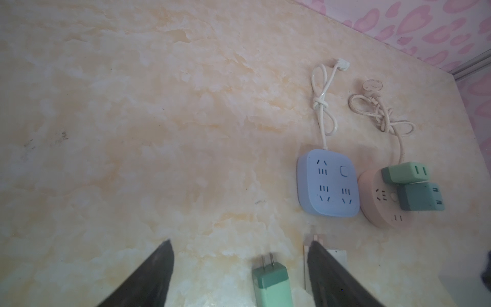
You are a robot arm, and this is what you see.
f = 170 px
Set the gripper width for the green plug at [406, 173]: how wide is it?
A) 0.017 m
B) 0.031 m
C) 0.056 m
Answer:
B
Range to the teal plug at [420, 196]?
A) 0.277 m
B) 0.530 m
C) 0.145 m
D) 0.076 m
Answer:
A
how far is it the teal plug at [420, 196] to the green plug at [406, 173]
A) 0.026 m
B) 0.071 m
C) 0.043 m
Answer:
C
